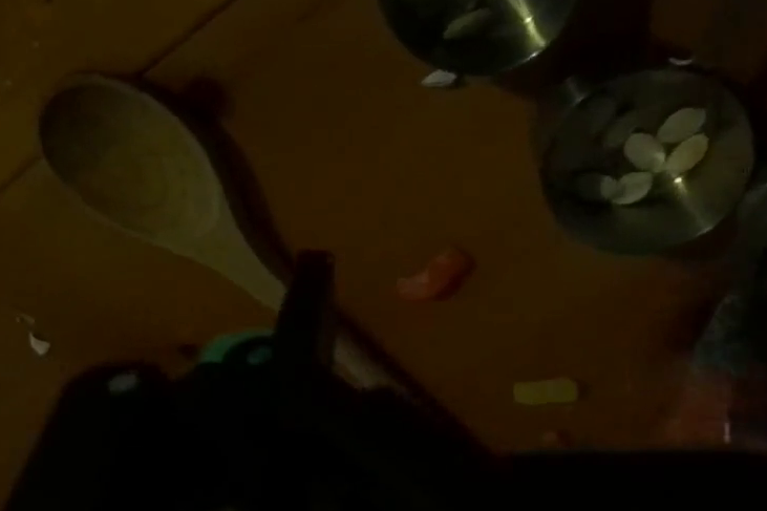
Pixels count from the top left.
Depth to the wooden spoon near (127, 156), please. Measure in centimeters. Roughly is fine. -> It's about 29 centimeters away.
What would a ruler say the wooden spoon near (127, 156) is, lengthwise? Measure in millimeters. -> Estimated 91 millimeters.
